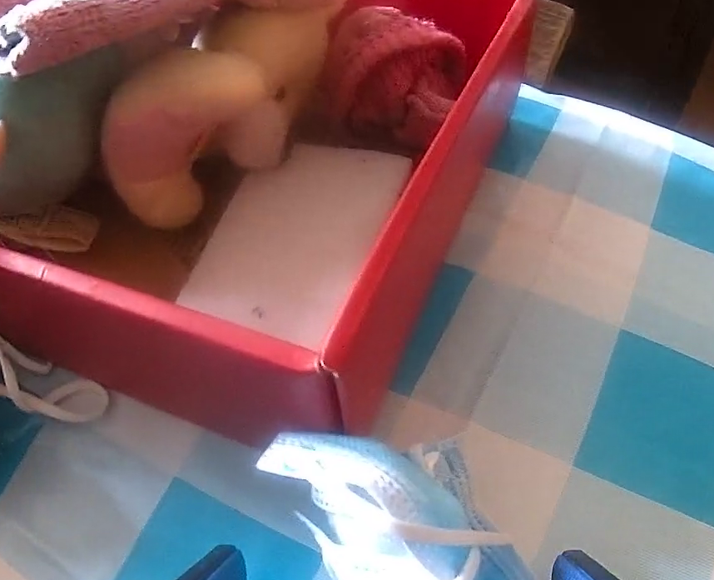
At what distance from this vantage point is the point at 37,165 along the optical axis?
0.609ft

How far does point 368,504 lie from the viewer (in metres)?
0.110

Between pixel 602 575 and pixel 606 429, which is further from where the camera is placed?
pixel 606 429

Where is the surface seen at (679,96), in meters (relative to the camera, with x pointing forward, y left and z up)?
(0.630, -0.363, 0.241)

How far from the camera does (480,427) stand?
0.185 meters

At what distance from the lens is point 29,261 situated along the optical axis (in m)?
0.146

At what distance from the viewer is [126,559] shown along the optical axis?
166mm

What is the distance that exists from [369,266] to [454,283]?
0.084 meters

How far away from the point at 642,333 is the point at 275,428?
0.131 m

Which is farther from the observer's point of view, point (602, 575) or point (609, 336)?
point (609, 336)

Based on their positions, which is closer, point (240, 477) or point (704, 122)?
point (240, 477)

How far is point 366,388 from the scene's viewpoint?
15.5 cm

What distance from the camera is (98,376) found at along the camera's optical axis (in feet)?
0.630

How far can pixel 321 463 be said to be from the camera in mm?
125

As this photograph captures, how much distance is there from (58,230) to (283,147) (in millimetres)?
88

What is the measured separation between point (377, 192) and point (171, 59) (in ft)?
0.276

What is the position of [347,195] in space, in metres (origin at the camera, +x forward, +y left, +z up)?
(0.217, 0.004, 0.033)
